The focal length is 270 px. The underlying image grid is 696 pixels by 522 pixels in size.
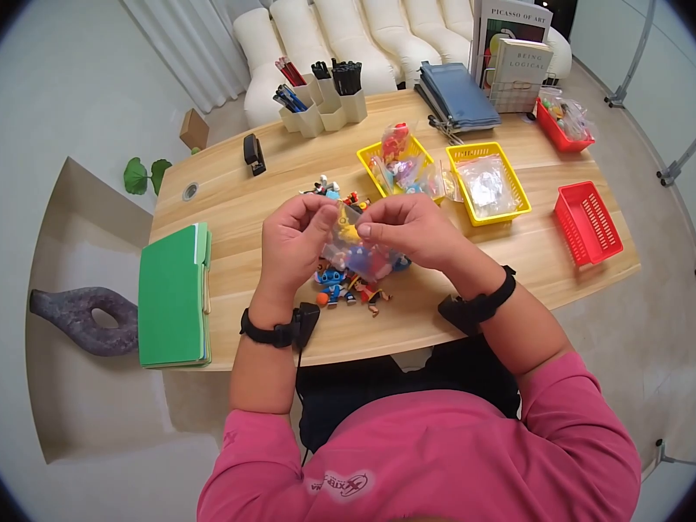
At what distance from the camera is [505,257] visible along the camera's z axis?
1.367ft

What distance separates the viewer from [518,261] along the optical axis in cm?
40.9

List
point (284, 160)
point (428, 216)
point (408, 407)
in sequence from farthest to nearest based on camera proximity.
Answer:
point (284, 160) > point (408, 407) > point (428, 216)

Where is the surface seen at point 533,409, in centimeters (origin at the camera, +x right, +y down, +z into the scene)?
(24.6, 19.7, 25.0)

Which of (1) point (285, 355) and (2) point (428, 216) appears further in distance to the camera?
(1) point (285, 355)

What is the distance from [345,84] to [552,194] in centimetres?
49.1

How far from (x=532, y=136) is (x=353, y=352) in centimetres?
62.1

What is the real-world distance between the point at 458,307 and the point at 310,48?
190.3 centimetres

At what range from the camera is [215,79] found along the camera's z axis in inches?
64.33

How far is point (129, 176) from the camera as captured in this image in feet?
3.082

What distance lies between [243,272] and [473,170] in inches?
18.71

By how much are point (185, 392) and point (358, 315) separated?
4.506 feet

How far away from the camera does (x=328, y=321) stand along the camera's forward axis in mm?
434

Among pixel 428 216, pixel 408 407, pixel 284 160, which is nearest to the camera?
pixel 428 216

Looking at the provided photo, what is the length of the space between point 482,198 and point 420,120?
262 mm

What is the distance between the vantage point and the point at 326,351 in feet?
1.364

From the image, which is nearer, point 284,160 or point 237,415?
point 237,415

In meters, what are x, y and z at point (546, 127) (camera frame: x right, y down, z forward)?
(0.482, -0.322, 0.453)

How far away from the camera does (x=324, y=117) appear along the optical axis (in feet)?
1.766

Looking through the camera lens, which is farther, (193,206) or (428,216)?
(193,206)

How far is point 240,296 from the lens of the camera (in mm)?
502

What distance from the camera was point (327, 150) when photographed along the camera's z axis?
551mm

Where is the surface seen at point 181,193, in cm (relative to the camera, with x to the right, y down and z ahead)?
(-45.6, -18.5, 61.6)
